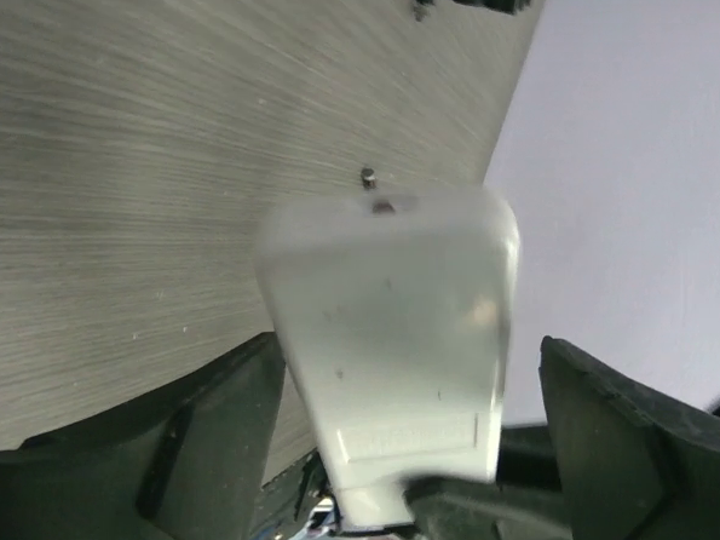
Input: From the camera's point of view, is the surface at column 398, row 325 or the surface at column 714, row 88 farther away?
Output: The surface at column 714, row 88, by depth.
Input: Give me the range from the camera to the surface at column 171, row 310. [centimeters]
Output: 28.6cm.
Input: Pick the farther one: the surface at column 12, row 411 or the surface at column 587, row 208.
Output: Farther: the surface at column 587, row 208
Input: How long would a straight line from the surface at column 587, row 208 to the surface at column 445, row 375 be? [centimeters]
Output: They're about 74.2cm apart.
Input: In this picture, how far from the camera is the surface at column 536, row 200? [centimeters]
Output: Somewhere near 80.5cm.
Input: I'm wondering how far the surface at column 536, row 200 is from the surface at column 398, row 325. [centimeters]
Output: Around 75.3cm.
